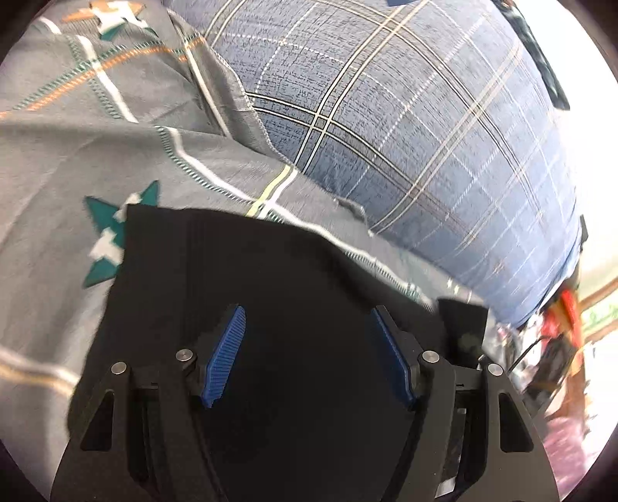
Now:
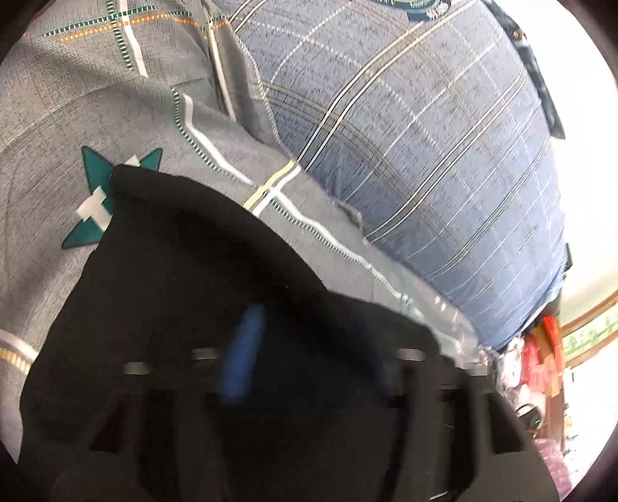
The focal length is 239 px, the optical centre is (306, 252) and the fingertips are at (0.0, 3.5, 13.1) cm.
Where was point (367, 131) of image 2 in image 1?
[359, 127]
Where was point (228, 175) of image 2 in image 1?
[225, 193]
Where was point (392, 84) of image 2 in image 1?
[378, 76]
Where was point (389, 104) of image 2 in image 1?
[377, 97]
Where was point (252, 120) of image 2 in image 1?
[243, 131]
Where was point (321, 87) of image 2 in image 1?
[306, 90]
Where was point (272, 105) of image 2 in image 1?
[261, 114]
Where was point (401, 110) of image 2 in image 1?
[391, 101]
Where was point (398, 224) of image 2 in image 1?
[401, 214]
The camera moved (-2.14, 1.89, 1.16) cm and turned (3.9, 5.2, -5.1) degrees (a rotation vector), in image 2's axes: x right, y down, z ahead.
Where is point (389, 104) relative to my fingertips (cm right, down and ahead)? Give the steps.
In image 1: (377, 97)
Lens distortion: noticeable, but triangulation still works here
With the camera's turn undone = (377, 97) rotated by (-3.9, -5.2, 5.1) degrees = (364, 128)
Parallax in x = 364 - 389 = -25 px
Pixels from centre = 364 - 306 = 58 px
Depth = (focal length * move right - pixels from centre * move ahead) / parallax = (239 * (-2.14) - 58 * 1.16) / (-25) = (-511.46 - 67.28) / (-25) = -578.74 / (-25) = 23.1 cm
Right of the camera: about 9.8 cm
Down from the camera: about -17.6 cm
Offset = (right, down, depth) - fingertips = (9.8, -17.6, 23.1) - (0.0, 3.5, 13.1) = (9.8, -21.1, 10.0) cm
Between the fingers? no
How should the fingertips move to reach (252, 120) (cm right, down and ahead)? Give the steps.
In image 1: (243, 131)
Lens distortion: too large to triangulate
Depth by eye: about 22.9 cm
Right of the camera: about -6.0 cm
Down from the camera: about -14.6 cm
Offset = (right, down, depth) - fingertips = (-6.0, -14.6, 22.9) - (0.0, 3.5, 13.1) = (-6.0, -18.1, 9.8) cm
Between the fingers? no
